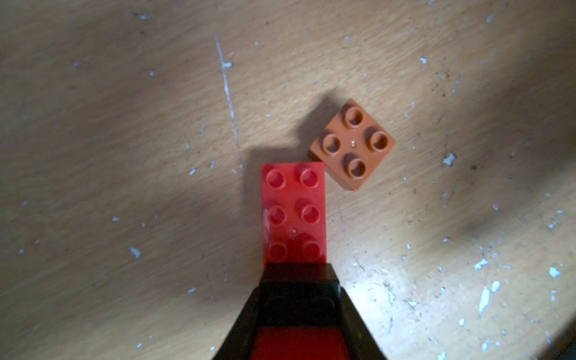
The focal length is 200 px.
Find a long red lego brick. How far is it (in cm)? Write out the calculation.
Position in the image: (292, 211)
Edges: (262, 214), (325, 212)
Span in the image = sqrt((325 - 262)^2 + (214 - 212)^2) = 63 px
Real span: about 3.0 cm
Distance from the camera = focal length * real span / span in the image = 200 * 3.0 / 63 = 9.5 cm
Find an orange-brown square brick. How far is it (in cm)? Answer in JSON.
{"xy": [353, 143], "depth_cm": 9.6}
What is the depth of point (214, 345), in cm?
11.4
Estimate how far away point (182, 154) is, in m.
0.11
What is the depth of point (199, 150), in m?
0.11
